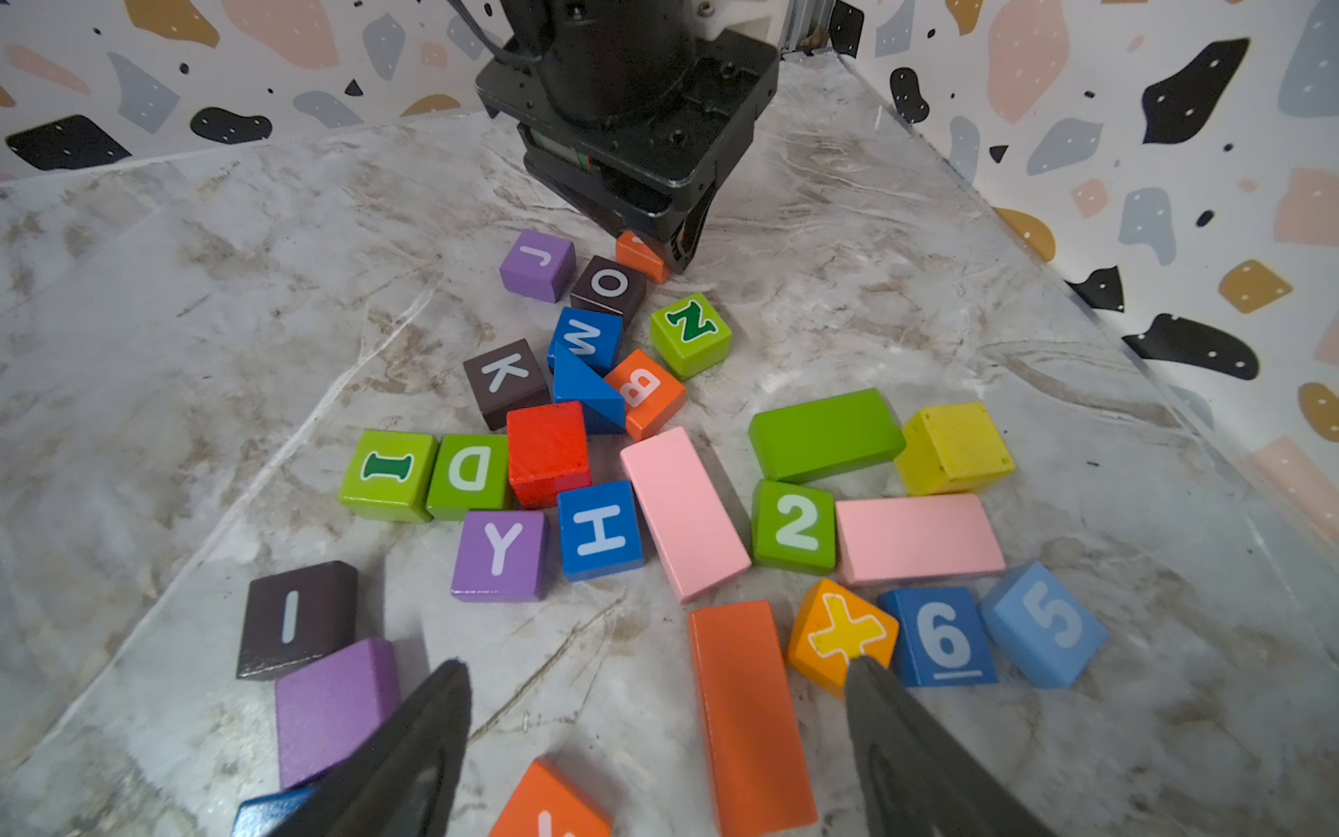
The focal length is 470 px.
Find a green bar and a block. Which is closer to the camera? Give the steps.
Green bar: pixel (839, 434), depth ≈ 20.1 cm
Block: pixel (750, 727), depth ≈ 14.9 cm
Comparison: 14.9 < 20.1
Closer: block
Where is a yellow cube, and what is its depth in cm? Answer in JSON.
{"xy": [955, 457], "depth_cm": 18.3}
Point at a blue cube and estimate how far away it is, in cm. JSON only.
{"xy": [941, 652], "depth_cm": 16.2}
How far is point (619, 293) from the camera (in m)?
0.234
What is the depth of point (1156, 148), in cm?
24.7
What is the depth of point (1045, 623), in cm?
16.8
